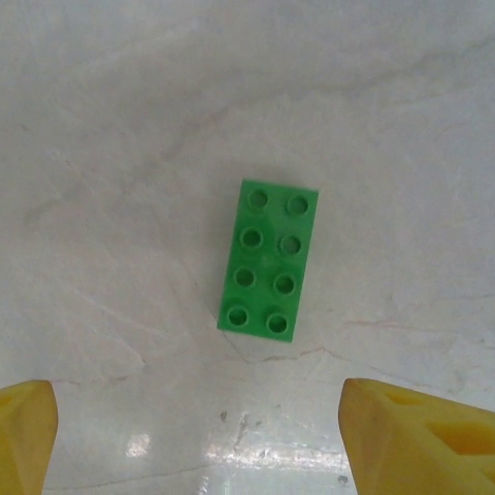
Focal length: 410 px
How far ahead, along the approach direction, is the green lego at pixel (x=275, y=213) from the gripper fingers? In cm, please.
8.8 cm
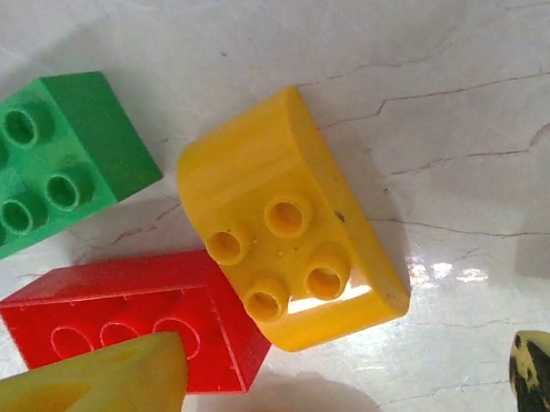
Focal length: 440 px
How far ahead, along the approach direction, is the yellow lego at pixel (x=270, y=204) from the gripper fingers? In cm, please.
1.1 cm
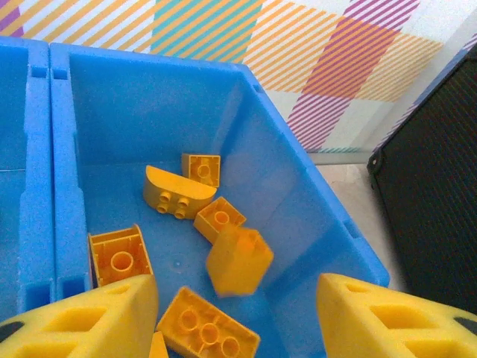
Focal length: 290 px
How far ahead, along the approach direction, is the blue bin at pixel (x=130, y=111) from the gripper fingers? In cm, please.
17.0 cm
